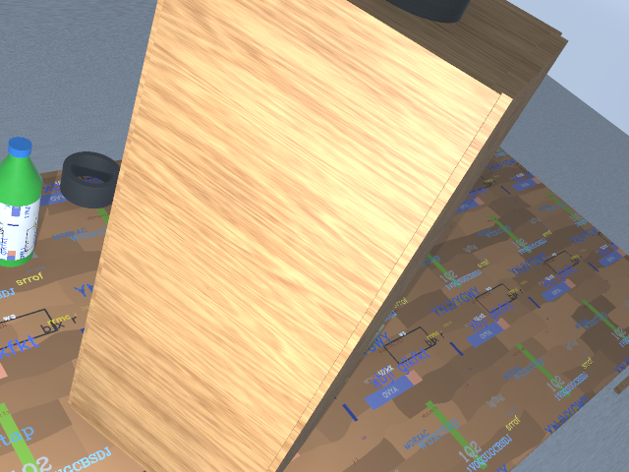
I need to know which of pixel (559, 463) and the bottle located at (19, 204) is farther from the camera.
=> Pixel (559, 463)
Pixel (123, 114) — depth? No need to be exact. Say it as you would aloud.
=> Two hundred eighty-two centimetres
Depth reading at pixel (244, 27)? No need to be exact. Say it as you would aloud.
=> Fifty-one centimetres
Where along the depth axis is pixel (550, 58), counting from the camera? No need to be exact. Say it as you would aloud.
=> Fifty-three centimetres
